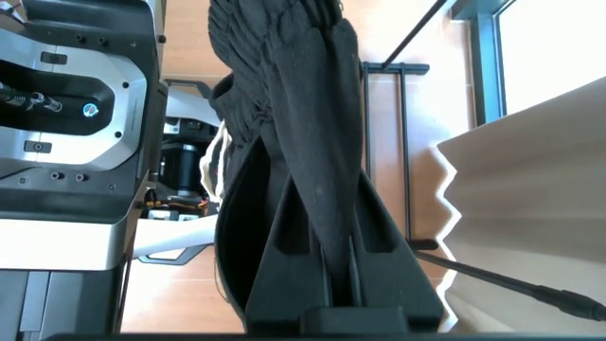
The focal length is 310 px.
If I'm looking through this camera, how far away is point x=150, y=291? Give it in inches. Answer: Roughly 43.4 inches
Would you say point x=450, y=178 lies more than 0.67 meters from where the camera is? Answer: Yes
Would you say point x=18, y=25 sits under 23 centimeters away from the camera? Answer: No
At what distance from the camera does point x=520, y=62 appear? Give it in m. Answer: Roughly 1.198 meters
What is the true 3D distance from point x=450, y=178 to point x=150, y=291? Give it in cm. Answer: Roughly 126.9 centimeters
